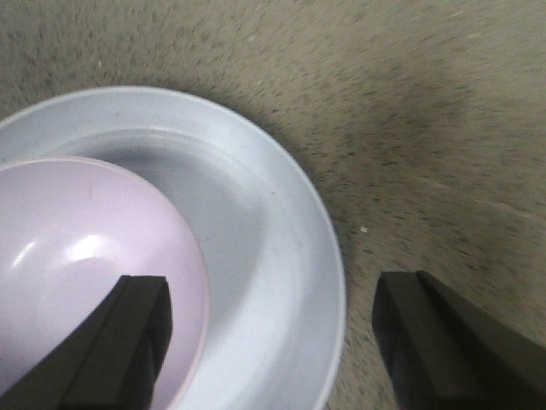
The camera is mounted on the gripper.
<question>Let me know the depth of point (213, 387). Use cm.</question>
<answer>Estimated at 22.7 cm.</answer>
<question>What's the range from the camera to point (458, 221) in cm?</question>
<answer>It's 27.2 cm away.</answer>
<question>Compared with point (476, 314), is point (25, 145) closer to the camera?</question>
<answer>no</answer>
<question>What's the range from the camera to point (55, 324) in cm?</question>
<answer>It's 21.8 cm away.</answer>
